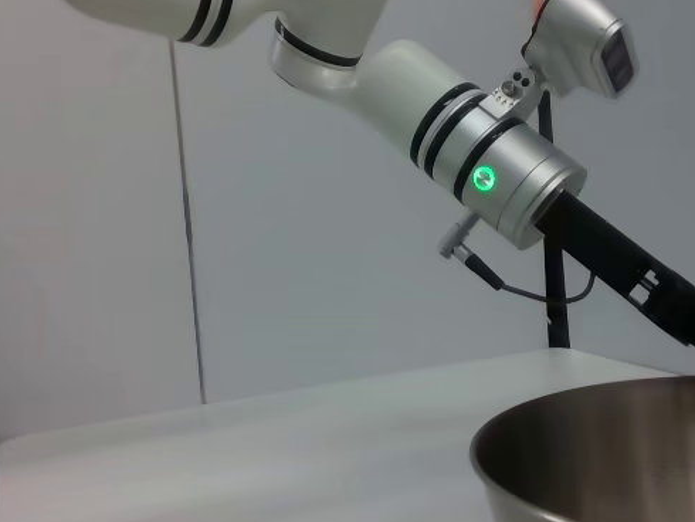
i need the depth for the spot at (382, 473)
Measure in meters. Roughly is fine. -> 0.60 m
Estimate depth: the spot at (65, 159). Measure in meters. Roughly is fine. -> 0.79 m
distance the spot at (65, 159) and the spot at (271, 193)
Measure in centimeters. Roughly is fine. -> 19 cm
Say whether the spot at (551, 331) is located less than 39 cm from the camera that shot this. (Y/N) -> N
